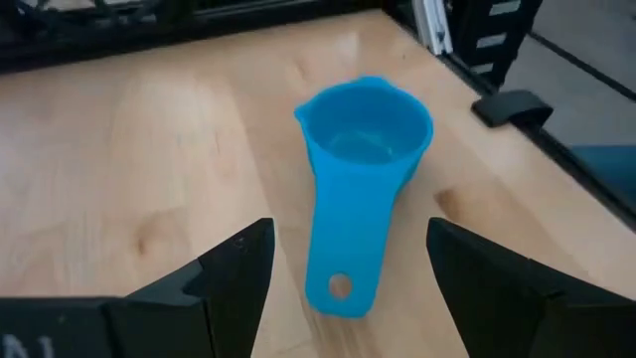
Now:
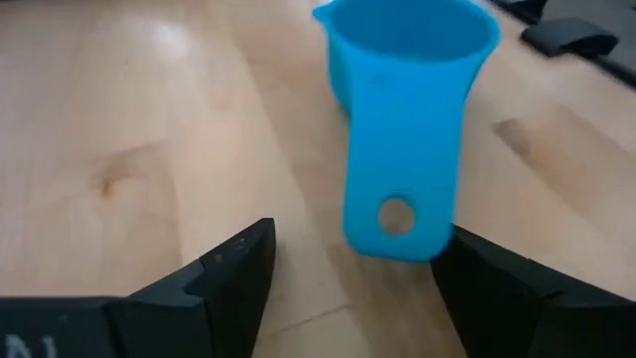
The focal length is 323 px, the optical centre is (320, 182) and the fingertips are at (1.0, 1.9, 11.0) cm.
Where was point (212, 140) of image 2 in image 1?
[219, 207]
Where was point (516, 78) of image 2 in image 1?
[461, 148]
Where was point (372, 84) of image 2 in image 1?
[330, 180]
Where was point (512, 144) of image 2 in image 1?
[447, 212]
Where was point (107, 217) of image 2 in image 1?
[143, 272]
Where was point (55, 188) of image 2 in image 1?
[103, 247]
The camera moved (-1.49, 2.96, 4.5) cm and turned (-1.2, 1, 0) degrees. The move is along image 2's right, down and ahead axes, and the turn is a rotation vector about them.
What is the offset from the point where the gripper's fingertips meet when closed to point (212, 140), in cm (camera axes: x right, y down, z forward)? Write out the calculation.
In image 1: (219, 207)
Lens distortion: small
Corrected for the turn = (219, 207) rotated by (1.2, -1, 0) degrees = (213, 200)
Shift in y = 200 − 140 = 60 px
Pixels from centre = 200 − 182 = 18 px
Depth = (focal length × move down − pixels from centre × move ahead) / shift = (323 × 2.96 − 18 × 4.5) / 60 = (956.08 − 81) / 60 = 875.08 / 60 = 14.6 cm
Right of the camera = (x − centre x) × depth / focal length = (212 − 320) × 14.6 / 323 = -4.9 cm
Down from the camera = (y − centre y) × depth / focal length = (140 − 182) × 14.6 / 323 = -1.9 cm
From the fingertips = (right, down, depth) − fingertips = (-4.9, -1.9, 14.6) − (1.0, 1.9, 11.0) = (-5.9, -3.8, 3.6) cm
Between the fingers? no
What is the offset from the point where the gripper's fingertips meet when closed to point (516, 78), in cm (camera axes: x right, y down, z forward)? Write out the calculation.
In image 1: (461, 148)
Lens distortion: small
Corrected for the turn = (461, 148) rotated by (1.2, -1, 0) degrees = (455, 141)
Shift in y = 141 − 78 = 63 px
Pixels from centre = 141 − 182 = -41 px
Depth = (focal length × move down − pixels from centre × move ahead) / shift = (323 × 2.96 − (-41) × 4.5) / 63 = (956.08 − (-184.5)) / 63 = 1140.58 / 63 = 18.1 cm
Right of the camera = (x − centre x) × depth / focal length = (516 − 320) × 18.1 / 323 = 11.0 cm
Down from the camera = (y − centre y) × depth / focal length = (78 − 182) × 18.1 / 323 = -5.8 cm
From the fingertips = (right, down, depth) − fingertips = (11.0, -5.8, 18.1) − (1.0, 1.9, 11.0) = (10.0, -7.7, 7.1) cm
Between the fingers? no
